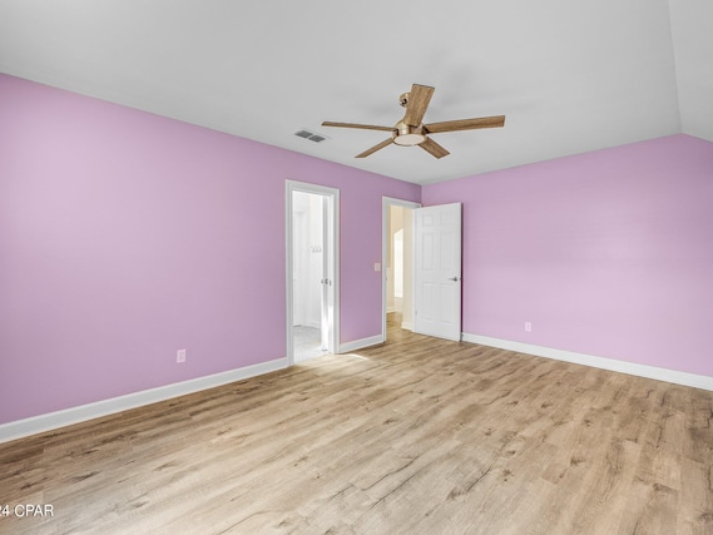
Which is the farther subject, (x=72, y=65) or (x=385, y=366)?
(x=385, y=366)

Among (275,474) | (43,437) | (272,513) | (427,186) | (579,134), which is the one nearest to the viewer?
(272,513)

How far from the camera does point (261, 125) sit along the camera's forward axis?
322cm

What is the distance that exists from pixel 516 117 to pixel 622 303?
2467 millimetres

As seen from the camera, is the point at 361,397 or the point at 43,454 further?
the point at 361,397

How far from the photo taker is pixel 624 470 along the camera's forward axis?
1.95 metres

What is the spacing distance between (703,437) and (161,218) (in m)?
4.62

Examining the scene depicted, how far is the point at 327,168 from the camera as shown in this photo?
14.1ft

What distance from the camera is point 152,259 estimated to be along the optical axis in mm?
2973

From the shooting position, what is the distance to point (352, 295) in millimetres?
4620

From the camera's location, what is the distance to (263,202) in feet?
12.1

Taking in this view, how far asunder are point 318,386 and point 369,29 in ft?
9.74

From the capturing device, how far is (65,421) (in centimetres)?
257

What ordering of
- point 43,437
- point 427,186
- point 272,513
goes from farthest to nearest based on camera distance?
point 427,186 > point 43,437 > point 272,513

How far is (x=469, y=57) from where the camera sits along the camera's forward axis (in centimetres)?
204

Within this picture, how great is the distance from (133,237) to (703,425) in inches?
190

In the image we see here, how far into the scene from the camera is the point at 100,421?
104 inches

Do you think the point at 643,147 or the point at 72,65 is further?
the point at 643,147

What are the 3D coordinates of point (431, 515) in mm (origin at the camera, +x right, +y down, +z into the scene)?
(378, 1238, 1627)

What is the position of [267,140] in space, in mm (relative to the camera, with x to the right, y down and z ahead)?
(-972, -1393, 3628)

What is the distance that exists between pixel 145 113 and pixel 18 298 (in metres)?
1.76

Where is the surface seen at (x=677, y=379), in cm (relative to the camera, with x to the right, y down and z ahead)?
(330, 114, 328)

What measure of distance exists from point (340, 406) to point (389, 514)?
1.26 m
